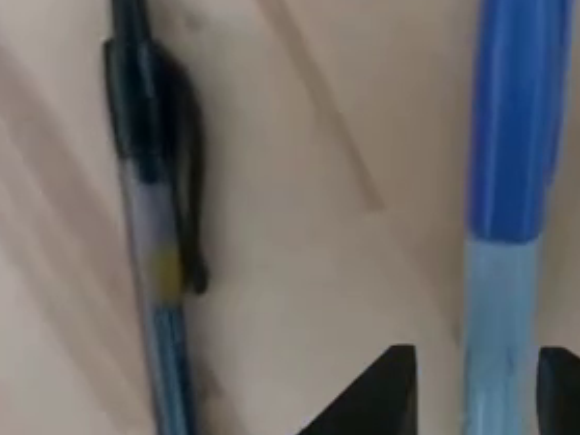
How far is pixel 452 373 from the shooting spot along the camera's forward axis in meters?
0.127

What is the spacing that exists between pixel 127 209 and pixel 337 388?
0.173 ft

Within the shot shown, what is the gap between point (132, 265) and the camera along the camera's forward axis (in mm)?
133

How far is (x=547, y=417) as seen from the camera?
0.296ft

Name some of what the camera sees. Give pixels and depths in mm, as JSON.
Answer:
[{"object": "blue-capped marker", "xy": [506, 192], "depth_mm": 101}, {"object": "black pen", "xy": [156, 254], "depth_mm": 128}]

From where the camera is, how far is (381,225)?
0.121m

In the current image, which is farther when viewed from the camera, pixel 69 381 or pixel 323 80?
pixel 69 381

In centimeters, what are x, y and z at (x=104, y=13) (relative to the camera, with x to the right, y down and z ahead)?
(-3.0, -3.4, 12.2)

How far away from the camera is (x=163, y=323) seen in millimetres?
132

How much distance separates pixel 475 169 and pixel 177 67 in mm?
53

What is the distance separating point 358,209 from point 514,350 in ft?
0.122

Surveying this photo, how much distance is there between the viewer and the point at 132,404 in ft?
0.487

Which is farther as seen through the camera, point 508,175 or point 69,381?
point 69,381

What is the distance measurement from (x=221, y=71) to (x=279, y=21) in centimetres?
1.3

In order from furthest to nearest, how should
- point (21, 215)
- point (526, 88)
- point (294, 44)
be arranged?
point (21, 215) > point (294, 44) > point (526, 88)

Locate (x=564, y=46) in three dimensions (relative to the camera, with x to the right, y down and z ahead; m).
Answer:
(0.042, -0.027, 0.100)

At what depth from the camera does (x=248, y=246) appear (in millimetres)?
129

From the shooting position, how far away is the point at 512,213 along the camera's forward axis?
4.00 inches
